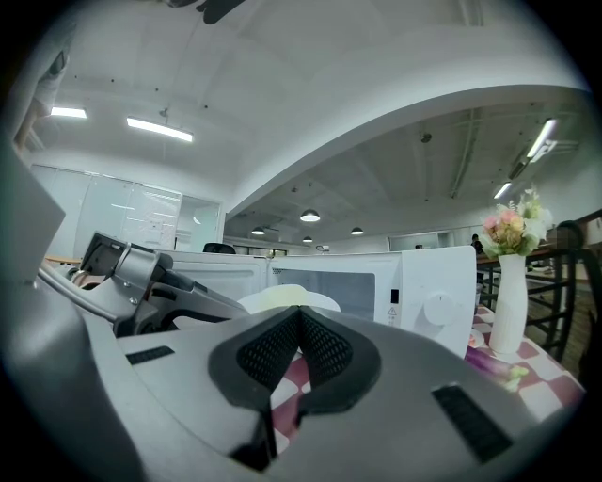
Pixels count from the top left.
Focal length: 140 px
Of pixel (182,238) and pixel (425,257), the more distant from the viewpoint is pixel (182,238).
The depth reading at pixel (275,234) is 19.6 ft.
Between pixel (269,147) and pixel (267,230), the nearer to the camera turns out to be pixel (269,147).
